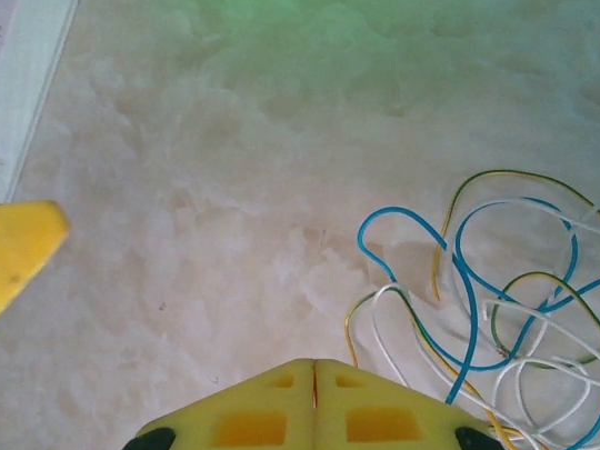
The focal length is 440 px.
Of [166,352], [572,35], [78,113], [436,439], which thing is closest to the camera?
[436,439]

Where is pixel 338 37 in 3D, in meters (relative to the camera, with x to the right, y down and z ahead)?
(0.021, -0.103, 0.237)

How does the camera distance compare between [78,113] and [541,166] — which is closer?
[541,166]

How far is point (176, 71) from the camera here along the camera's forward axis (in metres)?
0.292

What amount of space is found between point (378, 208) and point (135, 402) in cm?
19.7

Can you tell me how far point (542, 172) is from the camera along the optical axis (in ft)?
0.604

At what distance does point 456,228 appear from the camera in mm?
199

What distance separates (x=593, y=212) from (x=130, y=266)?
0.863 feet

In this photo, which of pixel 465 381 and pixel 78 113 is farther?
pixel 78 113

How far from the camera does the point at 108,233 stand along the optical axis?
1.006 feet

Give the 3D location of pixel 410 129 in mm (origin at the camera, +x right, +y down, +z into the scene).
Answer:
(54, -47, 213)

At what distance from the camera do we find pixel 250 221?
252mm

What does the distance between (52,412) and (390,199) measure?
283 millimetres

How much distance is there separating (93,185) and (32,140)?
9.1cm

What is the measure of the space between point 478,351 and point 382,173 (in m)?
0.093

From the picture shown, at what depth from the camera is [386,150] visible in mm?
218

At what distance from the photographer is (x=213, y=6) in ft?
0.927

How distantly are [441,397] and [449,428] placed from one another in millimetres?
147

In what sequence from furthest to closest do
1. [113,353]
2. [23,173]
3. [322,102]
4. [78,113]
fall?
[23,173] > [78,113] > [113,353] > [322,102]

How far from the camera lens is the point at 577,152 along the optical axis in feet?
0.586

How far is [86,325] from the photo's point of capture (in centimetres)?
30.8

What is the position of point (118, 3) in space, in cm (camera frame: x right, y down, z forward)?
(-13.8, -16.8, 32.9)

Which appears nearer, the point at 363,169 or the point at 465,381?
the point at 465,381
